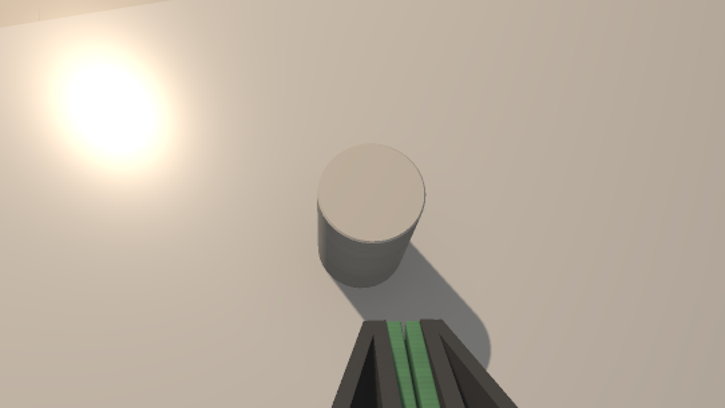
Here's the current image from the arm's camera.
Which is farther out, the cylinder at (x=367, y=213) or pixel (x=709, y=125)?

pixel (x=709, y=125)

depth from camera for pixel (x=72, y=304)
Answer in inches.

about 9.2 inches

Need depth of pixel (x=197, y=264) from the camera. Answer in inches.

about 9.5 inches

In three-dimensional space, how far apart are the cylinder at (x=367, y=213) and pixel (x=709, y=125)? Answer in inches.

about 7.6 inches

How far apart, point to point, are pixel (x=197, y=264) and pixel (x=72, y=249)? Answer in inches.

about 2.1 inches

